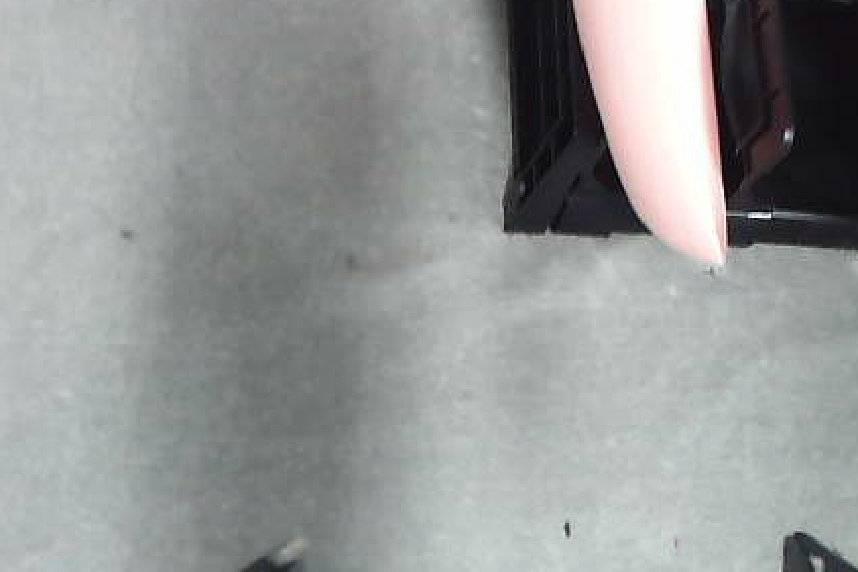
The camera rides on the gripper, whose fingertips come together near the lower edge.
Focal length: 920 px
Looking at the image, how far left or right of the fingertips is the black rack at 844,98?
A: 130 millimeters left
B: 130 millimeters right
B
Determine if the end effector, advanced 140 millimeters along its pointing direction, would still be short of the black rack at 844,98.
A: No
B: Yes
B
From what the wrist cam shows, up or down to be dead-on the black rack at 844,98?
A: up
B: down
A
